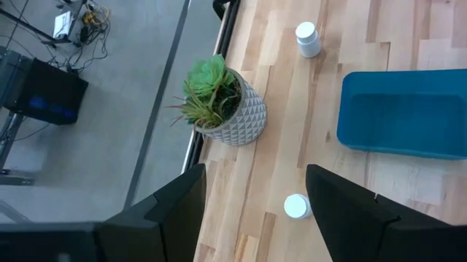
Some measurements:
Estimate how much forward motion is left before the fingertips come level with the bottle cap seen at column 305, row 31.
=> 0.396 m in the pointing direction.
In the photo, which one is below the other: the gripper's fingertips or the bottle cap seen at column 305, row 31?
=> The gripper's fingertips appear below the bottle cap seen at column 305, row 31 in the photo.
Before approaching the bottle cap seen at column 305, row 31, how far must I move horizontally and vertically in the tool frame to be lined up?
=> Move the gripper 0.123 m to the right and 0.086 m up.
